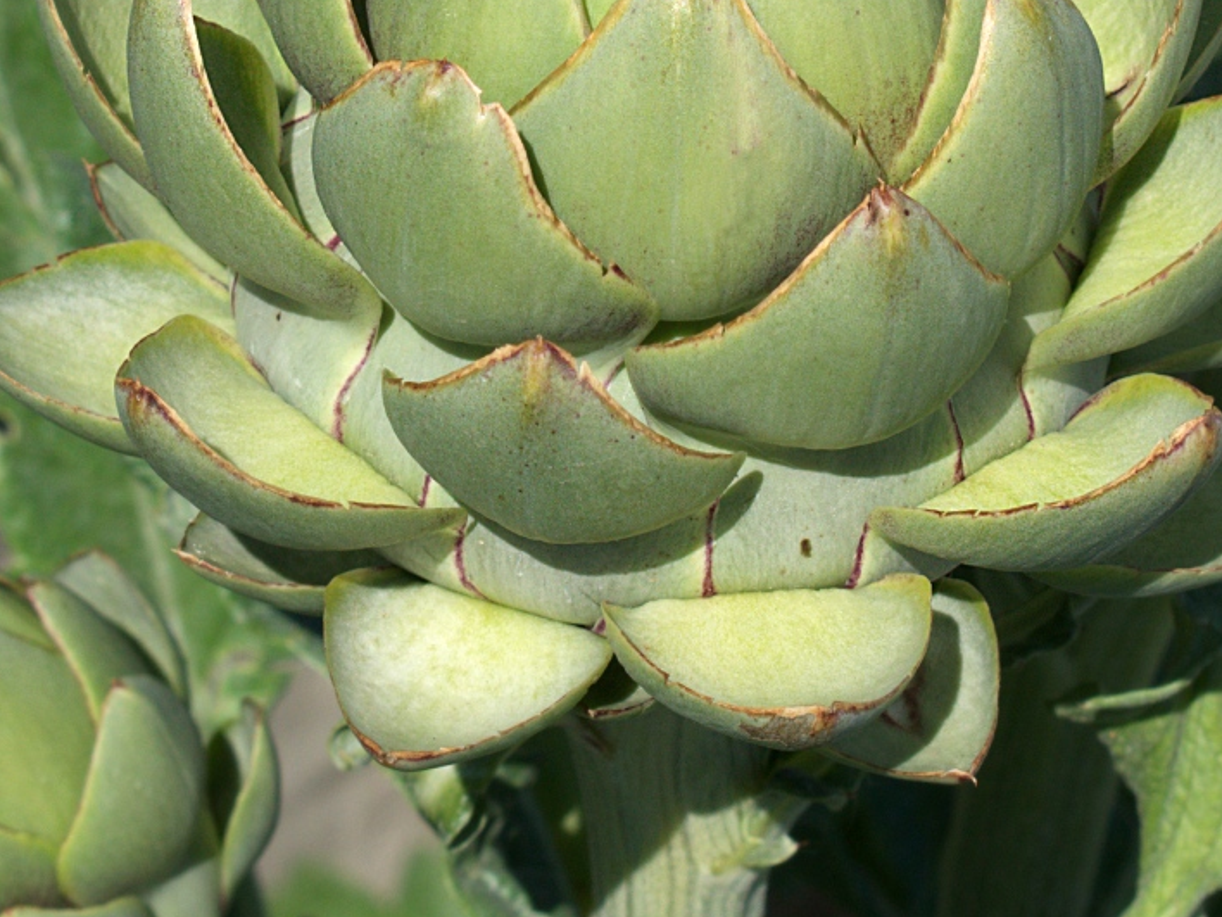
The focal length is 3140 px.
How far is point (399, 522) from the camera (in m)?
0.250
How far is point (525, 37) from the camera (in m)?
0.240
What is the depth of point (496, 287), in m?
0.239
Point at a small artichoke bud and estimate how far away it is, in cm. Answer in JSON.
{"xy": [11, 821], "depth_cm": 30.9}
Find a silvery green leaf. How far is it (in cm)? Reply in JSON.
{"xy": [1205, 777], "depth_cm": 30.4}
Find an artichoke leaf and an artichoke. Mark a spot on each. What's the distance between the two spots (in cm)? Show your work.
Artichoke leaf: pixel (836, 339), depth ≈ 23.3 cm
Artichoke: pixel (680, 190), depth ≈ 23.5 cm
Offset across the image ≈ 1.6 cm
Depth offset = 23.5 − 23.3 = 0.2 cm
Total distance = √(offset across the image² + depth offset²) = √(1.6² + 0.2²) = 1.6 cm
